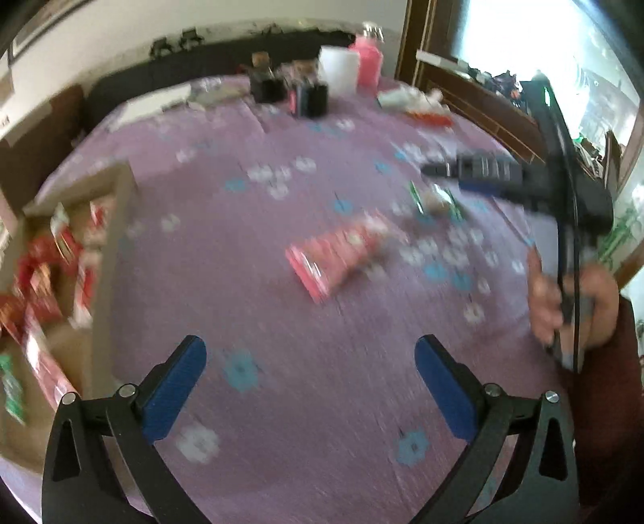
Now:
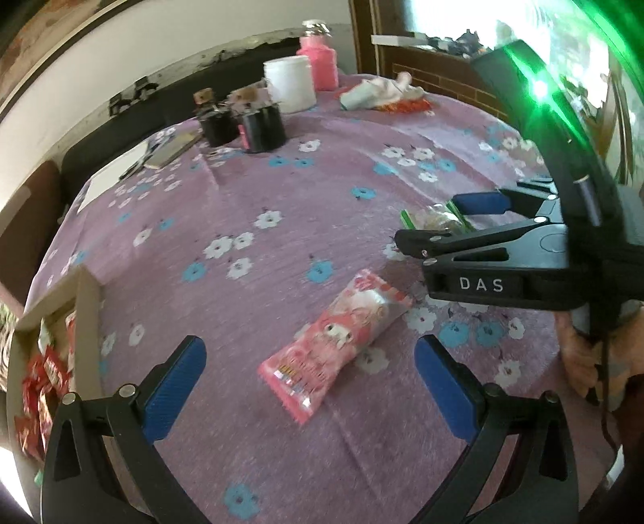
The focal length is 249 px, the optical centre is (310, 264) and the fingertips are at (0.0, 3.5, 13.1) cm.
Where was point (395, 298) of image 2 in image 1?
[396, 233]
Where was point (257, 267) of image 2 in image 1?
[292, 193]
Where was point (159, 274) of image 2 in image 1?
[200, 183]
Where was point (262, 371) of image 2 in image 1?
[291, 256]
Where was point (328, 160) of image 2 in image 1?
[358, 138]
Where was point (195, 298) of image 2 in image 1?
[234, 204]
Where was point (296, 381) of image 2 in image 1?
[318, 266]
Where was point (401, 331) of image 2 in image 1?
[397, 259]
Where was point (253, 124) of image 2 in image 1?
[303, 95]
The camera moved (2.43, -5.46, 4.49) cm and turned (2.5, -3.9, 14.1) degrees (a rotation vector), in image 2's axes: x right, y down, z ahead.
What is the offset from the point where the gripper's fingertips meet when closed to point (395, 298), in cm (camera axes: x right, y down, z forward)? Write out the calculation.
Match in image 1: (396, 233)
Lens distortion: too large to triangulate
Depth by eye ≈ 14.0 cm
Right of the camera ≈ 5.0 cm
Down from the camera ≈ 2.0 cm
Offset = (right, down, depth) - fingertips = (5.0, 2.0, 14.0) - (0.0, 3.5, 13.1) = (5.0, -1.5, 0.9) cm
Would the fingertips close on that exact spot? no
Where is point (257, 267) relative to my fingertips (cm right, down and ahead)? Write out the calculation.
Match in image 1: (292, 193)
Lens distortion: small
Corrected for the turn = (292, 193) rotated by (-2.5, 3.9, -14.1) degrees = (294, 209)
Disparity in y = 209 - 267 = -58 px
Pixels from centre = 209 - 264 = -55 px
Depth = (focal length × move down - pixels from centre × move ahead) / disparity = (249 × (-5.46) - (-55) × 4.49) / (-58) = (-1359.54 - (-246.95)) / (-58) = -1112.59 / (-58) = 19.2 cm
Right of the camera = (x - centre x) × depth / focal length = (257 - 310) × 19.2 / 249 = -4.1 cm
Down from the camera = (y - centre y) × depth / focal length = (267 - 264) × 19.2 / 249 = 0.2 cm
Offset = (right, down, depth) - fingertips = (-4.1, 0.2, 19.2) - (0.0, 3.5, 13.1) = (-4.1, -3.3, 6.1) cm
Would the fingertips close on that exact spot? no
